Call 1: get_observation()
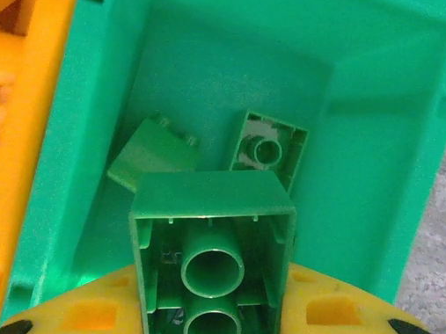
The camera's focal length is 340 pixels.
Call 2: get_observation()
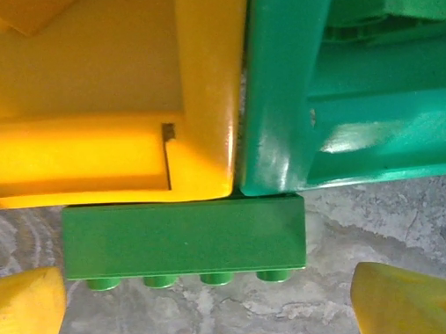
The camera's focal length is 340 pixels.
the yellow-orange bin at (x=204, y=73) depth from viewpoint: 2.2 inches
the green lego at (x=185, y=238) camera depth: 3.5 inches
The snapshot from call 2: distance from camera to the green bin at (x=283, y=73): 2.2 inches
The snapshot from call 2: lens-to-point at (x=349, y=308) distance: 5.0 inches
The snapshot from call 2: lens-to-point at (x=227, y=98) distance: 2.4 inches
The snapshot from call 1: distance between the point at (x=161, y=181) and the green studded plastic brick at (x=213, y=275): 1.0 inches
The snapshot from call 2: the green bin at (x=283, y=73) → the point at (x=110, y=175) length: 1.8 inches
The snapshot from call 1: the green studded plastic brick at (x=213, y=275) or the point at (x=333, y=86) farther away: the point at (x=333, y=86)
